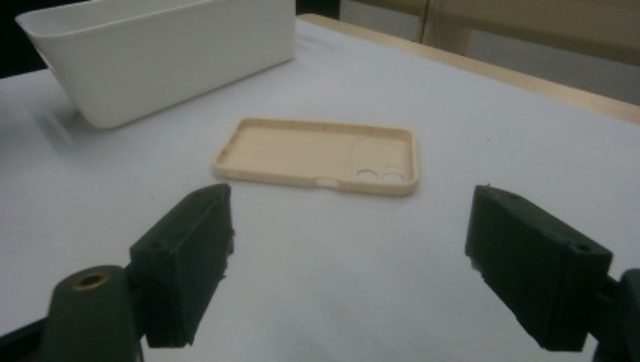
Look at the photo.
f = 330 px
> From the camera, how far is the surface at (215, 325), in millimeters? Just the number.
180
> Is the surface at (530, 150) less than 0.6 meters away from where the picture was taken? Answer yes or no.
Yes
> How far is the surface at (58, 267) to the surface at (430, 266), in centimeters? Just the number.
23.8
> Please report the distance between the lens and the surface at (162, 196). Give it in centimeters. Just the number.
25.4
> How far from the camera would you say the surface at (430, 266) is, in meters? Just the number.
0.205
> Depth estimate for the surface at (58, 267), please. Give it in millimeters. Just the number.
210
